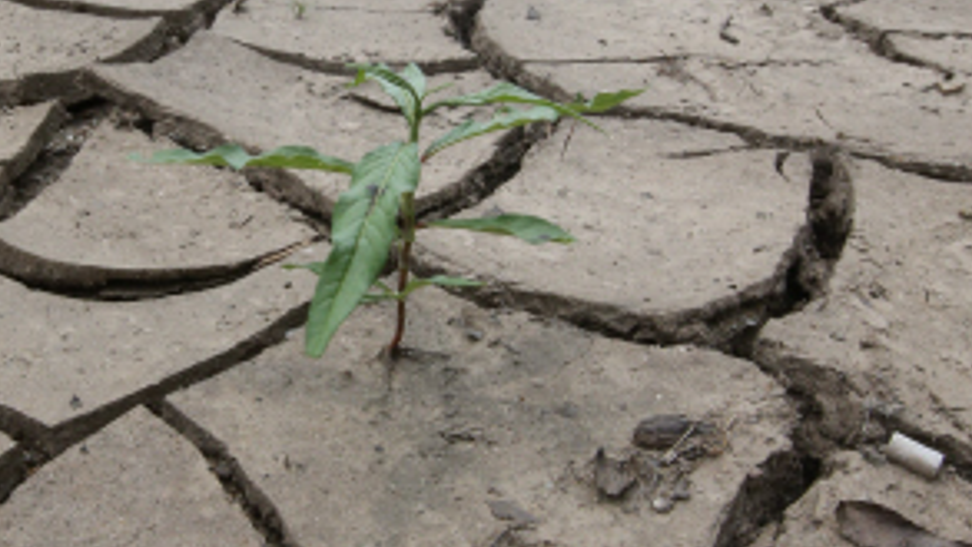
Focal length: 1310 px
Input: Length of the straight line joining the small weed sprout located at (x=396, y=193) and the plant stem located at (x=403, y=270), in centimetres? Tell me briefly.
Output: roughly 9.1 centimetres
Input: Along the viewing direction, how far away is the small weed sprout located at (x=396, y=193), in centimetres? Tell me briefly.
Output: Looks like 57.8 centimetres.
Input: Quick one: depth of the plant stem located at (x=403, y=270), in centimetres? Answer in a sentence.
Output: Its depth is about 65.9 centimetres.
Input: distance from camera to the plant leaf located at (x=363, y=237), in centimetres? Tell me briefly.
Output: About 55.9 centimetres from the camera.
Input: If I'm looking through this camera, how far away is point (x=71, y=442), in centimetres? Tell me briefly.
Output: 60.7 centimetres from the camera.
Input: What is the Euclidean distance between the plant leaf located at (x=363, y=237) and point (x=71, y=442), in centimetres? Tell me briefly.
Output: Best guess: 17.2 centimetres.
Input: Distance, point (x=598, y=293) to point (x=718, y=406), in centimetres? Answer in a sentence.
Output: The distance is about 10.3 centimetres.
